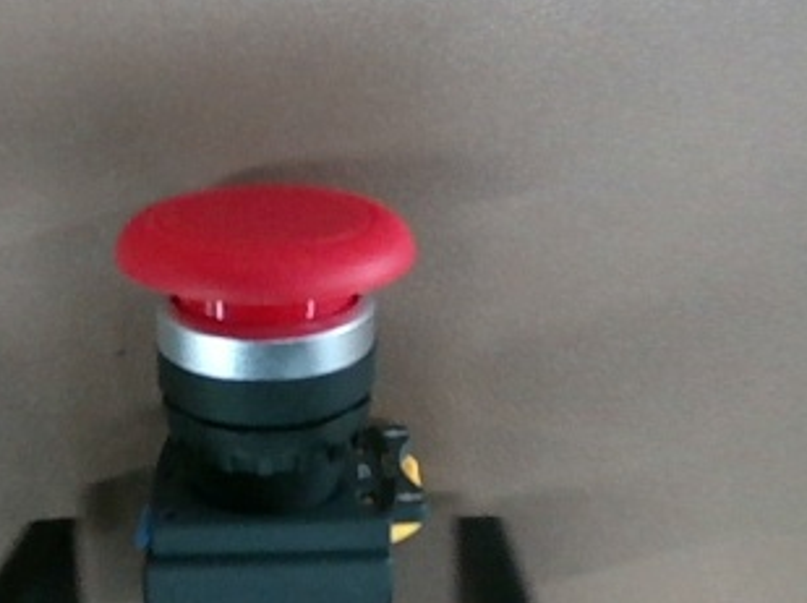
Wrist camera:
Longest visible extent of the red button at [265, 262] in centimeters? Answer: 3.9
